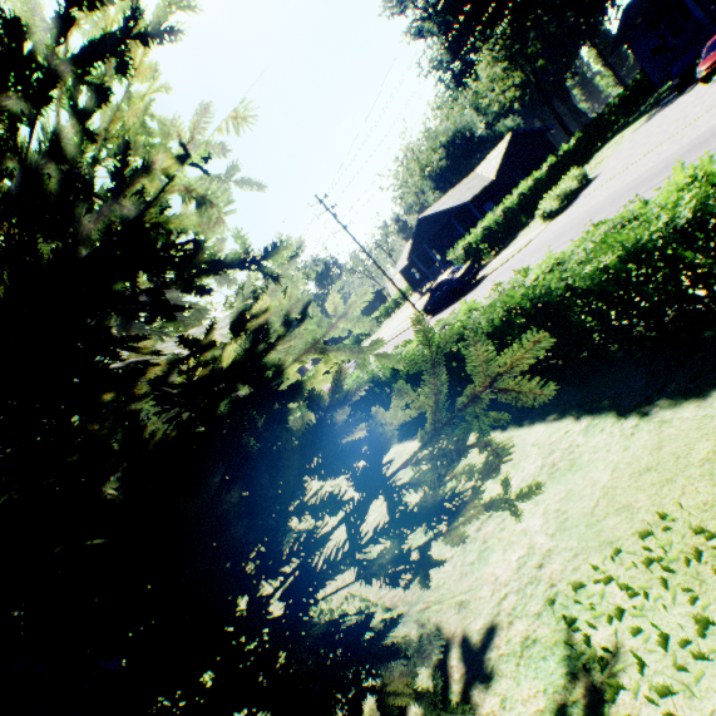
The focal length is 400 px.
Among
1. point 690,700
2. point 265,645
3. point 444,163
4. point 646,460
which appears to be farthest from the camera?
point 444,163

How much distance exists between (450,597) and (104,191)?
541cm

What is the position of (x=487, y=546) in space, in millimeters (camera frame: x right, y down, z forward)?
(1588, 2324, 4929)

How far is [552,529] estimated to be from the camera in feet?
14.4

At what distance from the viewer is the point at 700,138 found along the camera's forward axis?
43.5 ft

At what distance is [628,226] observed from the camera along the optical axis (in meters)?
4.75

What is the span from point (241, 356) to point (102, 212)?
2130 mm

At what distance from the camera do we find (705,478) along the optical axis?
3.59 metres

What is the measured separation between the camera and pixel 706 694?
2443 mm

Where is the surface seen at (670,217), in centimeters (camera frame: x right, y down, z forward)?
(342, -154, 447)

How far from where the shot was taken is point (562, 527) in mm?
4315

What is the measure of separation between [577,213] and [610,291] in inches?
619

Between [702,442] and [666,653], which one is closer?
[666,653]

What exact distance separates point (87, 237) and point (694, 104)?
26723 millimetres

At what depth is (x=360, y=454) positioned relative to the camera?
2538 mm

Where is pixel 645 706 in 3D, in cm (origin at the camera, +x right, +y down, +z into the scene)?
(187, 227, 260)

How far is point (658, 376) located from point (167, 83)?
7.07 m

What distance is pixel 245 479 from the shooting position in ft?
8.60

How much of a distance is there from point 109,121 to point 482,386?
405 centimetres

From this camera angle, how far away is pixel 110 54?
283 centimetres

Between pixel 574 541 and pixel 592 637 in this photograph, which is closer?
pixel 592 637

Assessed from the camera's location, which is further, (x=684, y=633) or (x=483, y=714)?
(x=483, y=714)

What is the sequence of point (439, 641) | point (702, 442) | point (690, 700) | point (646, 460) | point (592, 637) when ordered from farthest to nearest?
1. point (646, 460)
2. point (702, 442)
3. point (439, 641)
4. point (592, 637)
5. point (690, 700)
